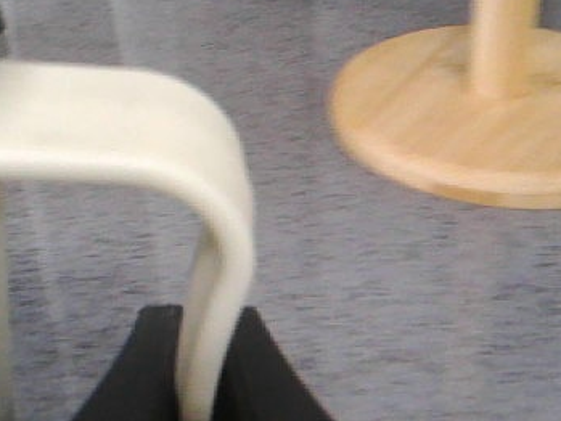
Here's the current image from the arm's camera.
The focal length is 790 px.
**Straight-line distance, point (393, 233) to point (397, 373)? In centimetres, please. Number only.**
6.1

**In terms of distance from the camera, by what margin does point (150, 60) exceed point (328, 368)? In centimetres, please. Number only.**
16.3

**If you stretched a string from point (23, 394) straight to point (211, 262), how long would it be? In centimetres, please. Number only.**
15.6

**Quick one: depth of point (393, 233)? In centimetres, please. Number only.**
27.4

